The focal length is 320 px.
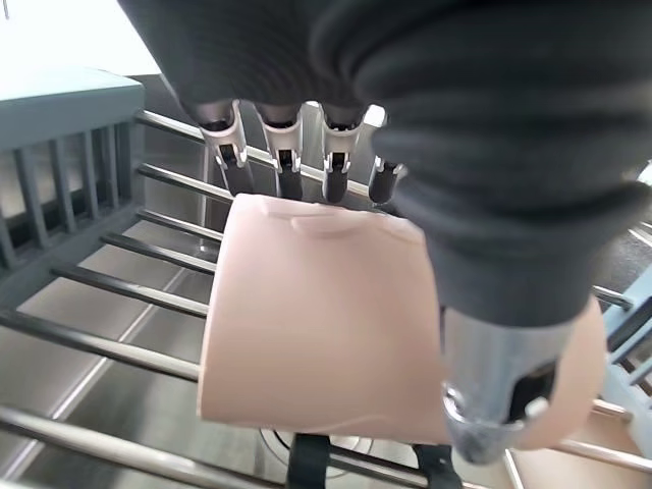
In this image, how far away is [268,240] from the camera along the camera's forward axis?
0.109 meters

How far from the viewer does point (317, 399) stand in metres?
0.098

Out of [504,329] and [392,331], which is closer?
[504,329]

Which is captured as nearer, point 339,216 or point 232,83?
point 232,83

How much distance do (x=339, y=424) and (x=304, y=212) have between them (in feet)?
0.241

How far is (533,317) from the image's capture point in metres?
0.061

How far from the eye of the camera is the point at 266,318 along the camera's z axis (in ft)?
0.319

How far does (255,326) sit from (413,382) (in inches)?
2.08

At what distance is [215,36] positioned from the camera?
0.066 m

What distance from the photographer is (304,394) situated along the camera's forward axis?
0.097 m

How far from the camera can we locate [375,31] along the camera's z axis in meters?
0.051

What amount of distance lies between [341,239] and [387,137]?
54 mm

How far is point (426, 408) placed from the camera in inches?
4.07

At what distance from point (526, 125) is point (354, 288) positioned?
2.62 inches

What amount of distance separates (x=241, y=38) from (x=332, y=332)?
0.078 meters

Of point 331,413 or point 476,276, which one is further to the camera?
point 331,413

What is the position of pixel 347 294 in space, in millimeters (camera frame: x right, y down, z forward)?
(5, 10, 103)

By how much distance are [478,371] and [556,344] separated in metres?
0.016

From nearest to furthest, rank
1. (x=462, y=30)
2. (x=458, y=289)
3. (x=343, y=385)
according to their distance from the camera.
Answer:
(x=462, y=30) < (x=458, y=289) < (x=343, y=385)

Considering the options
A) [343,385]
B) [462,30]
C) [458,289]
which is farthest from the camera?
[343,385]

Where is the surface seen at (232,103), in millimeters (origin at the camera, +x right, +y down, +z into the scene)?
(-35, -56, 112)

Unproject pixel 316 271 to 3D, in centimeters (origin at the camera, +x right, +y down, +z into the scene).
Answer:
(-0.6, 0.3, 10.5)

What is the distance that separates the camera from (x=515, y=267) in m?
0.058
